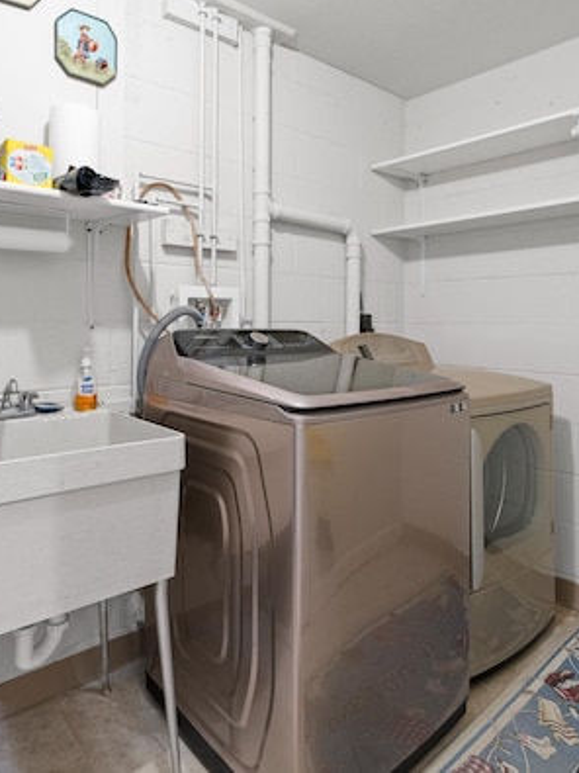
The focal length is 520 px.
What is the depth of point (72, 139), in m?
1.528
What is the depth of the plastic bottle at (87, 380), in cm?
162.8
